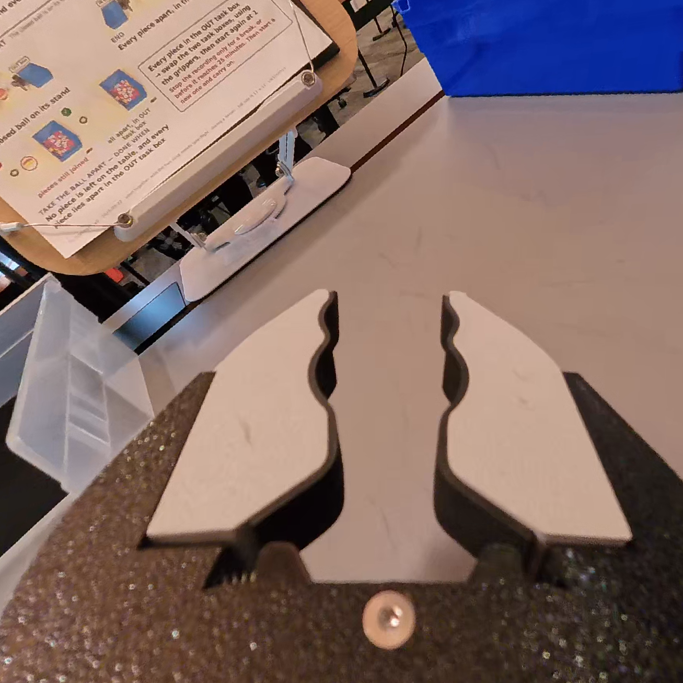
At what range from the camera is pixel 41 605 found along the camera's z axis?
60mm

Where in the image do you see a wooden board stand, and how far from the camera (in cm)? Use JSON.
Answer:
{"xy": [335, 26], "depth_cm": 37.4}

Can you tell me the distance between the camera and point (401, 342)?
0.242 metres

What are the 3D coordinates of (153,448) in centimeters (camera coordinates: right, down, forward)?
(-3.2, 1.9, 8.0)

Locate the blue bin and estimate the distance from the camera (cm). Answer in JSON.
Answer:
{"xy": [569, 13], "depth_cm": 25.7}

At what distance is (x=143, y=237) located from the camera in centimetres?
37.3

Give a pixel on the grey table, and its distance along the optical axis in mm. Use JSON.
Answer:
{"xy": [624, 263], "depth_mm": 185}

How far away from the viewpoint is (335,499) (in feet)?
0.255

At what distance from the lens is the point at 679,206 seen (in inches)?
7.35

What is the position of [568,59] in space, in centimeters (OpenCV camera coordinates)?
(16.9, -20.8, 28.5)

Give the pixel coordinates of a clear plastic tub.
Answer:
(54,399)

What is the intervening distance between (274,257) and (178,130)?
0.426 ft

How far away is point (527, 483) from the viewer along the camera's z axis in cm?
6.6

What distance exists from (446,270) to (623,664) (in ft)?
0.768

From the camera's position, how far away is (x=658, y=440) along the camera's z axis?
13.4 centimetres

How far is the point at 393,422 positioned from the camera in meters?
0.208

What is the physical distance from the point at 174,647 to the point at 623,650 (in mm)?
50
